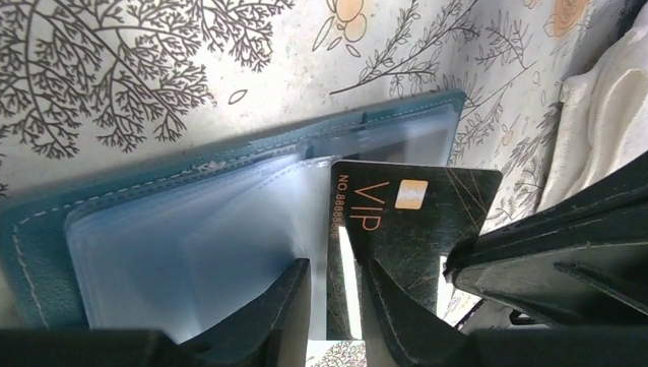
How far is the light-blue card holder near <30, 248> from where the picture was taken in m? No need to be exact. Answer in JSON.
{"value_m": 0.09}
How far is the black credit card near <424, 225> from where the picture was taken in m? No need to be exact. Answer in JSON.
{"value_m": 0.14}
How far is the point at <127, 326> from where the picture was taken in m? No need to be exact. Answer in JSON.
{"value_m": 0.11}
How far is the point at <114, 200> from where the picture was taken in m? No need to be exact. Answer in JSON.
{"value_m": 0.10}
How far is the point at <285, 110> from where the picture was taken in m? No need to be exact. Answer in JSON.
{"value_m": 0.12}
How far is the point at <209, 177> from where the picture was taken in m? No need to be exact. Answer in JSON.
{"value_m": 0.11}
